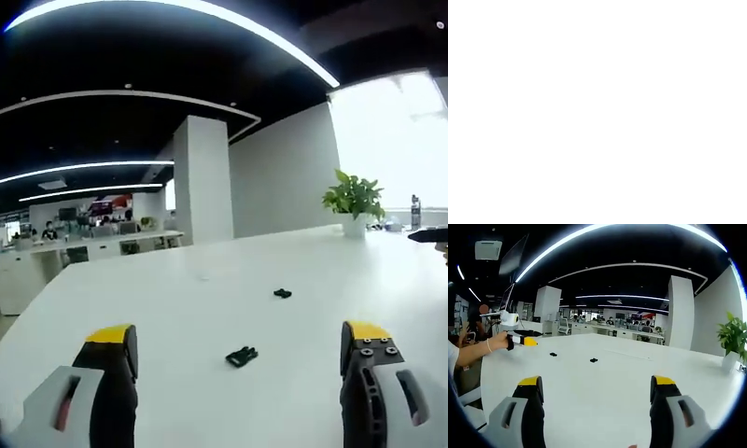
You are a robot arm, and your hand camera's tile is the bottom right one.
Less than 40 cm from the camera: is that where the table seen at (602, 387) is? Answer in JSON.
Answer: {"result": true}
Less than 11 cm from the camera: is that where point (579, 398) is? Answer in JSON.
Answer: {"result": false}
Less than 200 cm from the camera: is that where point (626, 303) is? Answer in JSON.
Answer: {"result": false}
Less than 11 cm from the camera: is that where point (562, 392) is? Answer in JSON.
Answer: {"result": false}
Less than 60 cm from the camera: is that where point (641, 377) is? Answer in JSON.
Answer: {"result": true}
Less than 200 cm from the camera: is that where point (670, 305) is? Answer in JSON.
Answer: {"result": false}
